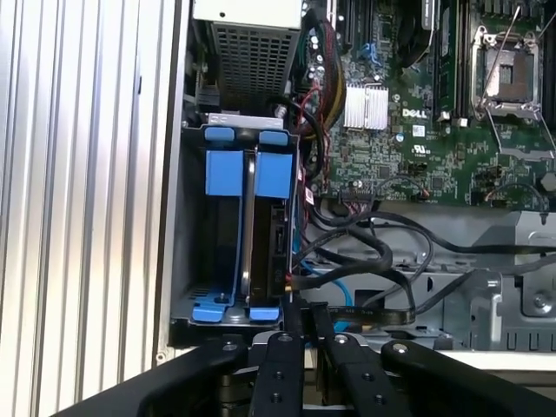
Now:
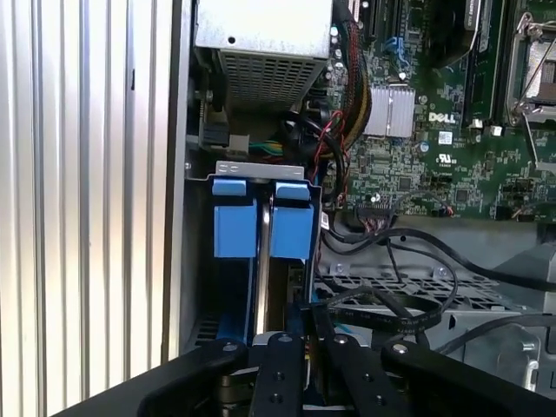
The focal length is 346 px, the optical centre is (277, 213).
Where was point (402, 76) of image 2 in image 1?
[377, 77]
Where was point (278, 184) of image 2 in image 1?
[261, 133]
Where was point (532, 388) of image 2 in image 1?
[499, 322]
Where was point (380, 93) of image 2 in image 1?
[357, 91]
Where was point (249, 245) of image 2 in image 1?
[236, 185]
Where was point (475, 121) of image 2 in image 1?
[443, 113]
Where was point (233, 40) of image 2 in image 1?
[223, 15]
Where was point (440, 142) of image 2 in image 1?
[414, 134]
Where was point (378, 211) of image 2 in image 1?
[360, 196]
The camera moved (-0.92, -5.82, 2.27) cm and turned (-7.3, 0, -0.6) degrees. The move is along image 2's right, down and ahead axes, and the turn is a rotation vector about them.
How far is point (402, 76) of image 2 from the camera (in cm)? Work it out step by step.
In image 1: (377, 77)
Lens distortion: small
Corrected for the turn = (377, 77) rotated by (7.3, 0, 0.6) degrees = (385, 24)
Disparity in y = 24 - 76 = -52 px
Pixels from centre = 24 - 213 = -189 px
Depth = (focal length × move down - pixels from centre × move ahead) / disparity = (346 × (-5.82) - (-189) × 2.27) / (-52) = (-2013.72 - (-429.03)) / (-52) = -1584.69 / (-52) = 30.5 cm
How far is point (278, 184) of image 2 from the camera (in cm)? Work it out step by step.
In image 1: (261, 133)
Lens distortion: small
Corrected for the turn = (261, 133) rotated by (7.3, 0, 0.6) degrees = (261, 85)
Disparity in y = 85 - 184 = -99 px
Pixels from centre = 85 - 213 = -128 px
Depth = (focal length × move down - pixels from centre × move ahead) / disparity = (346 × (-5.82) - (-128) × 2.27) / (-99) = (-2013.72 - (-290.56)) / (-99) = -1723.16 / (-99) = 17.4 cm
